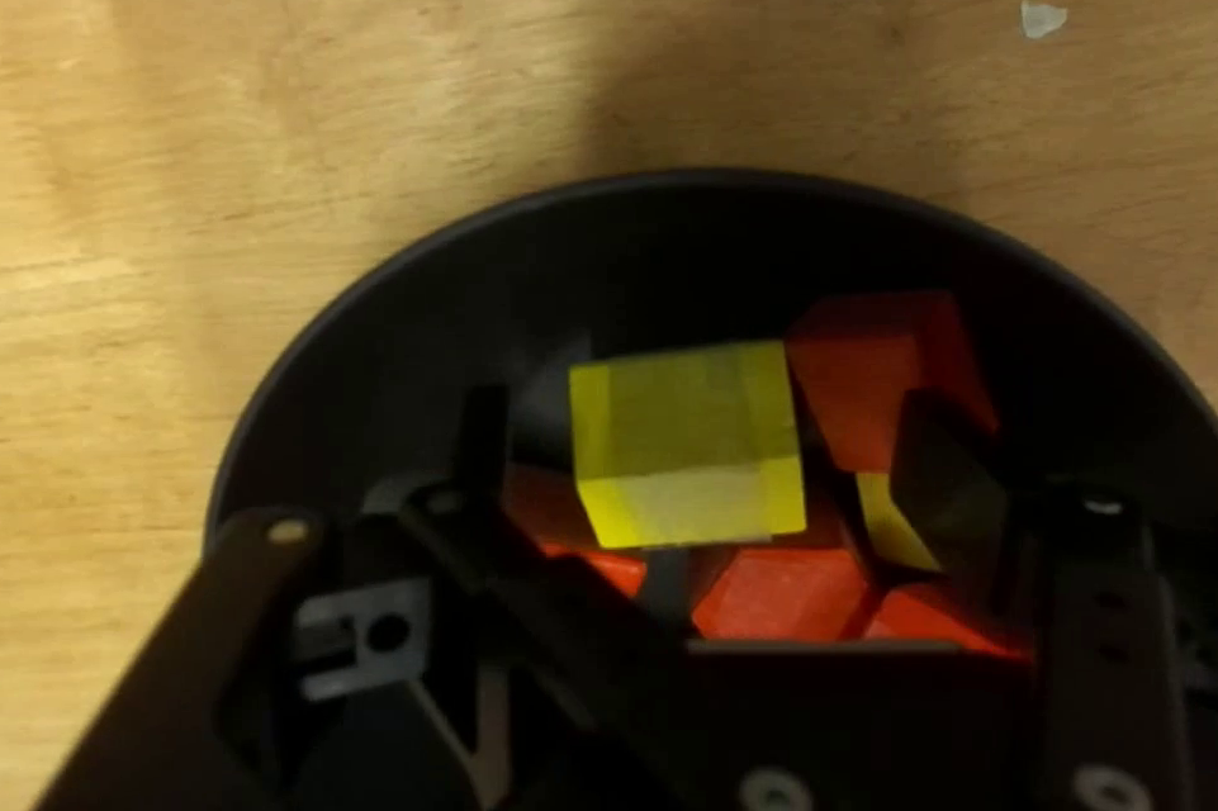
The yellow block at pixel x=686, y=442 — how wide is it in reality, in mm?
37
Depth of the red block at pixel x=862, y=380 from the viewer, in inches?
6.2
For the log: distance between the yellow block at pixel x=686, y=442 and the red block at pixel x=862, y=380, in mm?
32
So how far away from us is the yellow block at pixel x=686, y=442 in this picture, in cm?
15.3
